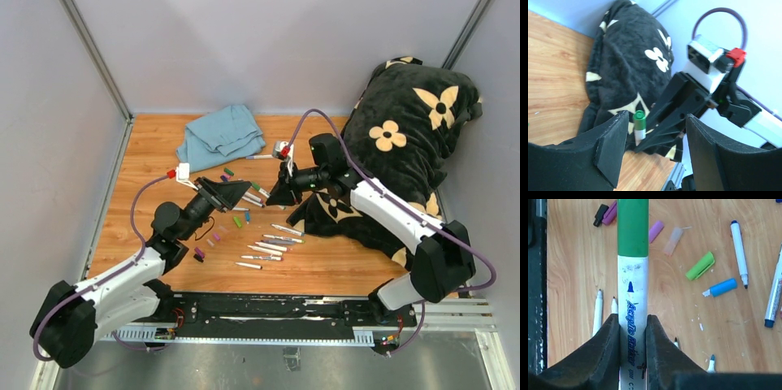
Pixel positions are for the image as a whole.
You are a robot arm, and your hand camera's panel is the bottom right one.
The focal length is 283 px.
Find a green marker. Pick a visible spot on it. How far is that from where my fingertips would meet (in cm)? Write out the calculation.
Where the fingertips would meet: pixel (634, 322), depth ≈ 14.9 cm
Green marker: pixel (632, 294), depth ≈ 12.0 cm
Forward = object depth - fingertip depth = 12.0 - 14.9 = -2.9 cm
Right of the fingertips ≈ 0.0 cm
Down from the fingertips ≈ -1.6 cm
Total distance = √(forward² + right² + down²) = √((-2.9)² + 0.0² + (-1.6)²) = 3.3 cm
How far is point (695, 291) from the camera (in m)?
0.346
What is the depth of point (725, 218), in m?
0.361
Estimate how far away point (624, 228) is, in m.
0.111
